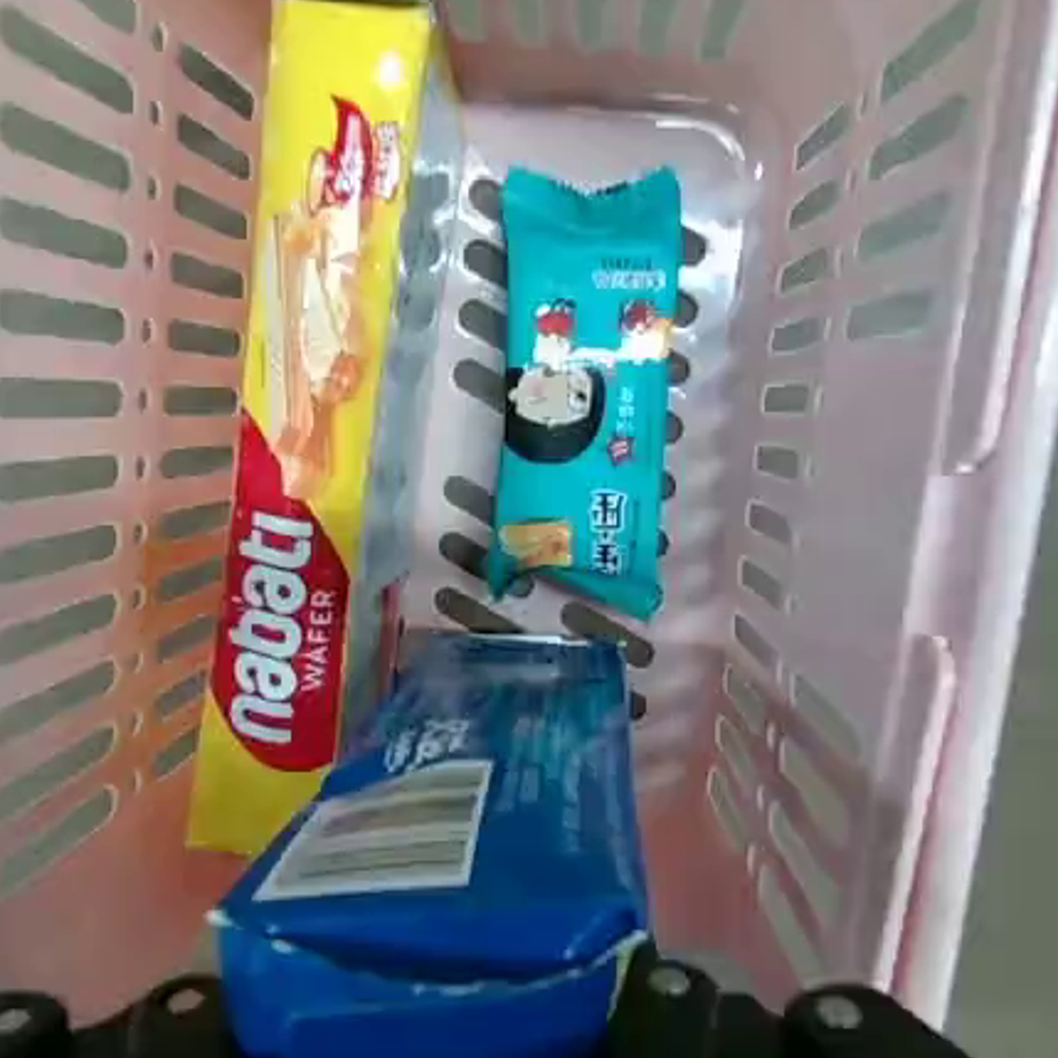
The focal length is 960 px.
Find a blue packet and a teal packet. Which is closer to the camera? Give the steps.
Blue packet: at (432, 935), depth ≈ 11.1 cm
Teal packet: at (590, 257), depth ≈ 26.0 cm
Comparison: 11.1 < 26.0
Closer to the camera: blue packet
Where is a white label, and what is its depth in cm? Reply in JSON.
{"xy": [398, 837], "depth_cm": 13.3}
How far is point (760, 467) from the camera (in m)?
0.274
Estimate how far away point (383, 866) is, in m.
0.124
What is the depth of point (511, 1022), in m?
0.104
